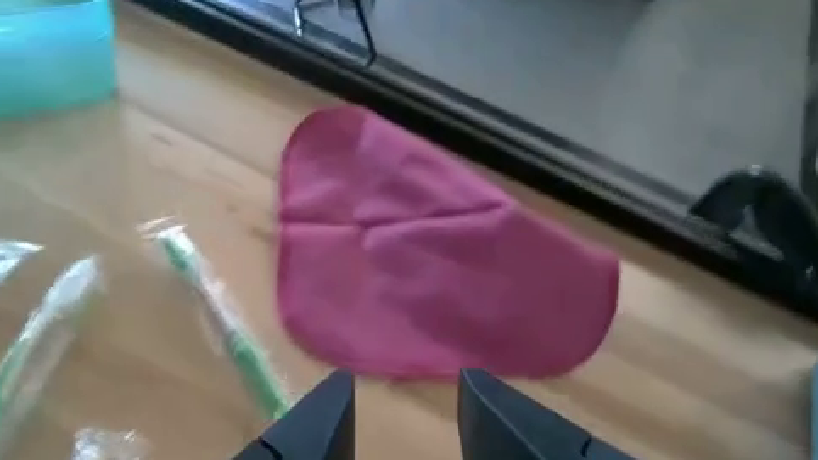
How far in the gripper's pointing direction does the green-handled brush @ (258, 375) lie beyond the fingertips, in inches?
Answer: 5.3 in
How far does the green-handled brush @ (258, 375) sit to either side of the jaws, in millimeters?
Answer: 61 mm to the left
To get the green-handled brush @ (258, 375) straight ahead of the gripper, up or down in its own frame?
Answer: down
